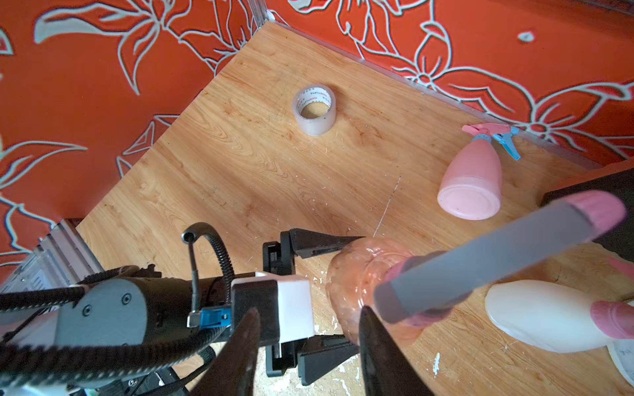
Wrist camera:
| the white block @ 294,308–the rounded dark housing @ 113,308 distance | 0.121 m |
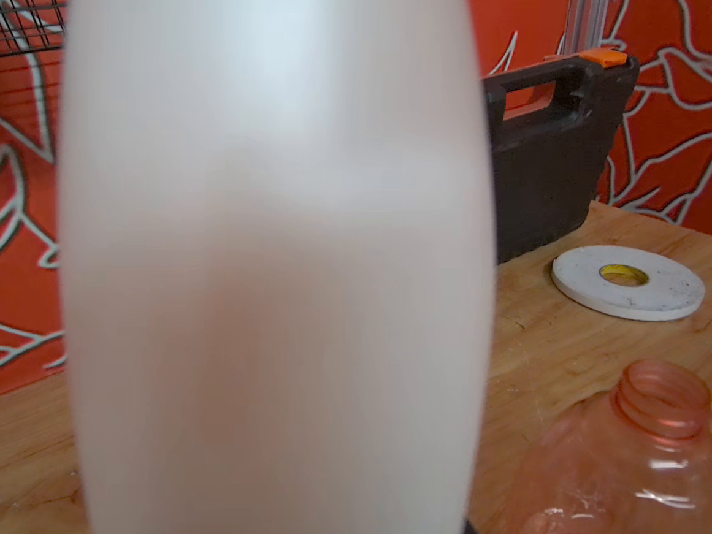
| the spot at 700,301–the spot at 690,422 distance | 0.307 m |
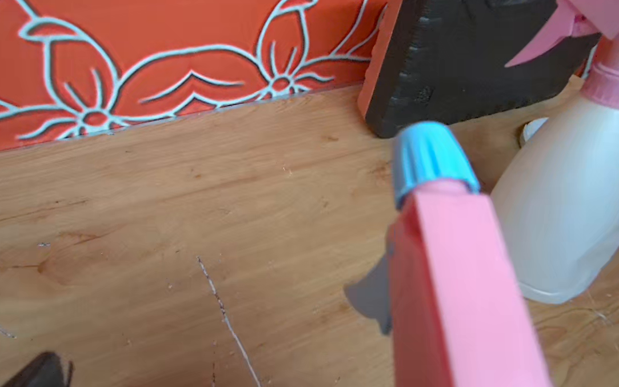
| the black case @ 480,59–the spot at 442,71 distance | 0.041 m |
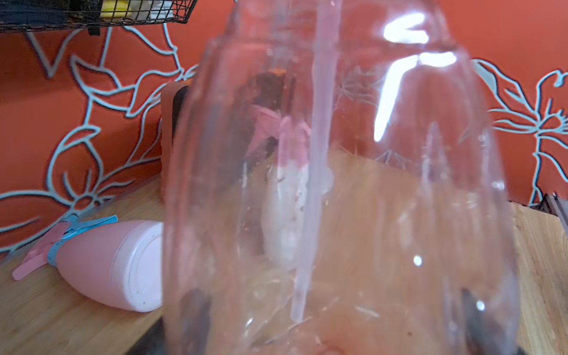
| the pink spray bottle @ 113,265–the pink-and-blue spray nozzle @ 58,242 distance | 0.130 m |
